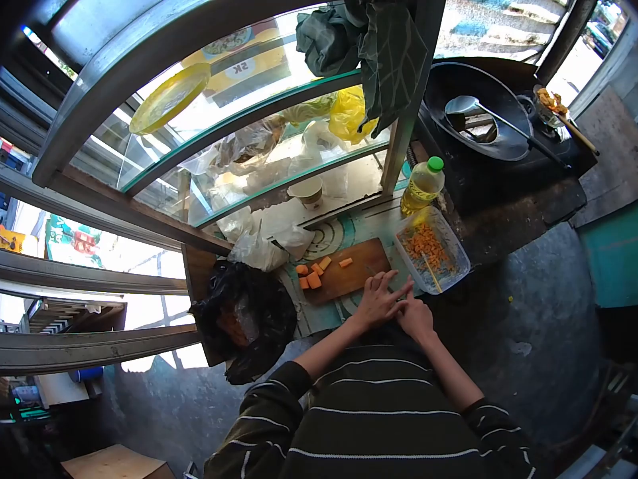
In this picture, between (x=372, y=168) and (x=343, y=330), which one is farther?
(x=372, y=168)

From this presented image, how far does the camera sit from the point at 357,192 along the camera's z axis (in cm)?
64.5

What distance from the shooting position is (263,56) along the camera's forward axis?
41.0 cm

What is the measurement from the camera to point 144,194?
55.4cm

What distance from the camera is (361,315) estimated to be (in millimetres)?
481

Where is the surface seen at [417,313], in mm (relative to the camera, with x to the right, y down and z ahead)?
(202, 152, 461)

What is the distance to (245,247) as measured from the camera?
45.8 cm

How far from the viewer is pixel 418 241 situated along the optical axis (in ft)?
1.999

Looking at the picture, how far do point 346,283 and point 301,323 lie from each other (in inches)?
6.27

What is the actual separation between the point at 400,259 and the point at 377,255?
0.063 m

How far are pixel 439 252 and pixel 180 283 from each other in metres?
0.675

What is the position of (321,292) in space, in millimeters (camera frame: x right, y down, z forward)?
(5, 133, 614)

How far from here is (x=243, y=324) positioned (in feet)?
1.669

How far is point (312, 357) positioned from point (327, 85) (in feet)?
1.389

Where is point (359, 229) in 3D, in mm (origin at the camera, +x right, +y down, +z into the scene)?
(107, -27, 654)

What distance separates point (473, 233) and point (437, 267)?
0.151m

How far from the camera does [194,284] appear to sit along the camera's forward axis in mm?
527

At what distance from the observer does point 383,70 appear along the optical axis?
190 millimetres

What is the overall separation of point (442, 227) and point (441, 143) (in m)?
0.234

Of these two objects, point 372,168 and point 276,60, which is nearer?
point 276,60
